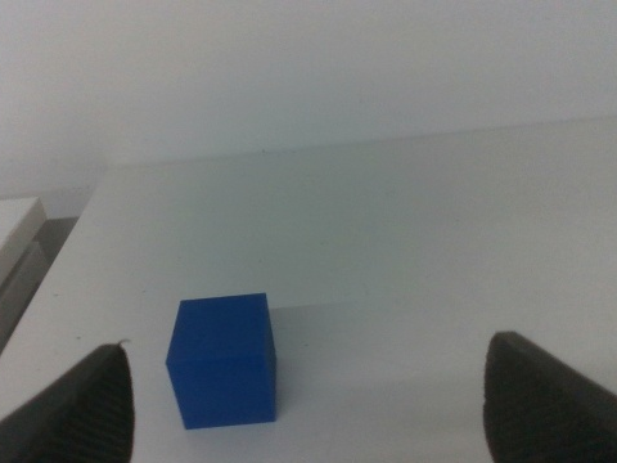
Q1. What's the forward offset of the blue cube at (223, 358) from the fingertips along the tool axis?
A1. approx. 14.6 cm

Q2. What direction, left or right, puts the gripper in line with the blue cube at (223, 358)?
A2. left

